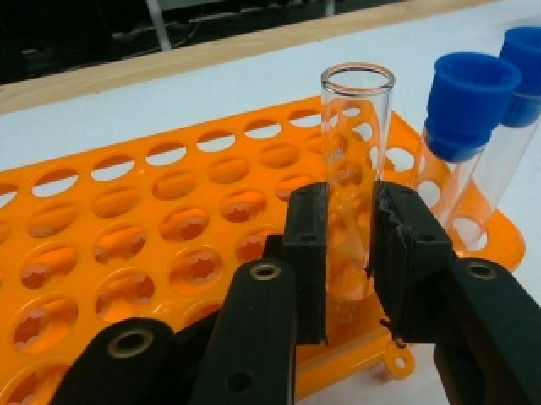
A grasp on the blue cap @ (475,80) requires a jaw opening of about 14 millimetres.
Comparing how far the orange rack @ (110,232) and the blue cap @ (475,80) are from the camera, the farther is the orange rack.
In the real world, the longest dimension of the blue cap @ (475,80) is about 22 millimetres.
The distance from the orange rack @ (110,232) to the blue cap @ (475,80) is 129 millimetres.
